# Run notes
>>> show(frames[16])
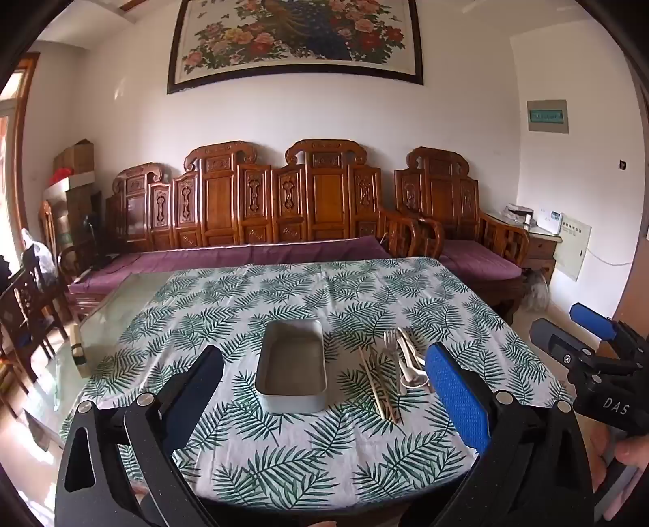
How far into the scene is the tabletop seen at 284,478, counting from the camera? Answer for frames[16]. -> I'd say 0.27 metres.
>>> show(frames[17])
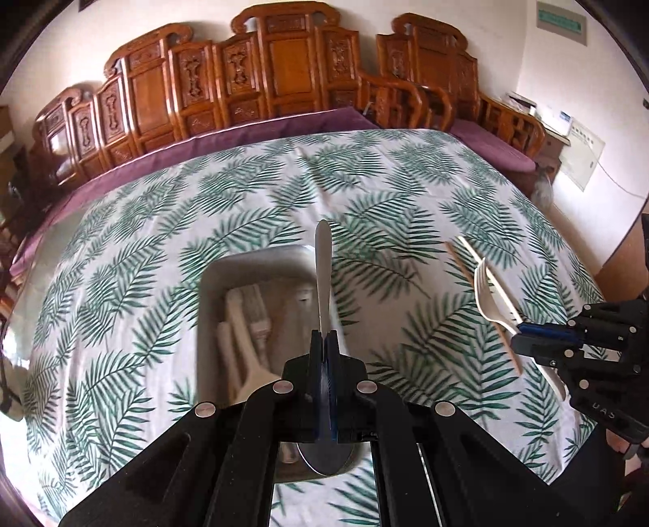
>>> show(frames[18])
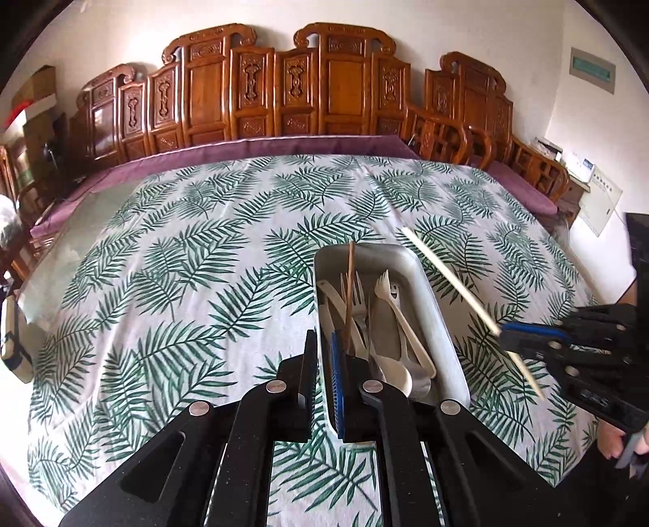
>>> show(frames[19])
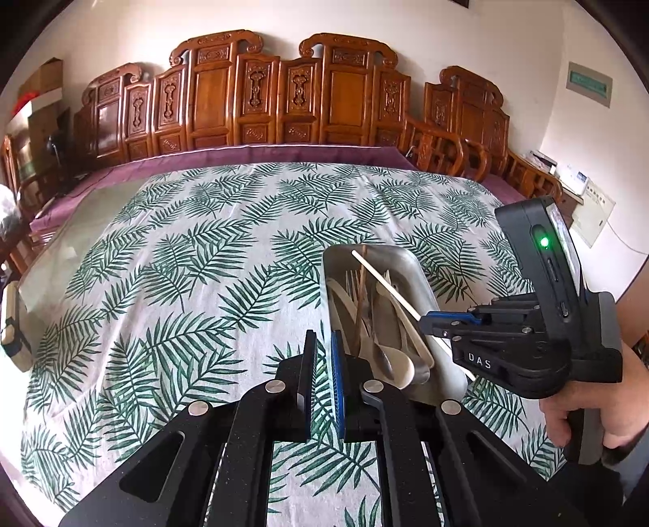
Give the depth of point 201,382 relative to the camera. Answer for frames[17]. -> About 0.17 metres.
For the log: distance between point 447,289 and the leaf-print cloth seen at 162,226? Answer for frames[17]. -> About 0.45 metres, straight-line.
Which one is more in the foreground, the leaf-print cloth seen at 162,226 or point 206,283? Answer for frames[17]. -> The closer one is point 206,283.
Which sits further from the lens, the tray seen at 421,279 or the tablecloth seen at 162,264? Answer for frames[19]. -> The tablecloth.
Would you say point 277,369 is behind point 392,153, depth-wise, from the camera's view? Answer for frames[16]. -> No
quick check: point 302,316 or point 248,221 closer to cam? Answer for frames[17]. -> Point 302,316 is nearer the lens.
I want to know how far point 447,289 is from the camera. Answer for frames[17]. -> Approximately 0.28 metres.
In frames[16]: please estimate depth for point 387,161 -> It's roughly 1.52 metres from the lens.
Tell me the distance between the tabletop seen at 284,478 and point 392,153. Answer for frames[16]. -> Best guess: 1.74 metres.
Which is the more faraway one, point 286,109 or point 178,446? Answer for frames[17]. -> Point 286,109.
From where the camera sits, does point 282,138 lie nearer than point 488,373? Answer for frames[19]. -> No
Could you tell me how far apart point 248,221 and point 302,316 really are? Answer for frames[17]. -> The distance is about 0.18 metres.
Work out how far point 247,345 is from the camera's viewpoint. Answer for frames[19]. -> The depth is 0.26 metres.
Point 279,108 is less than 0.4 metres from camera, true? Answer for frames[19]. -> No
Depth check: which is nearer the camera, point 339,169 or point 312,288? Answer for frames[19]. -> Point 312,288.
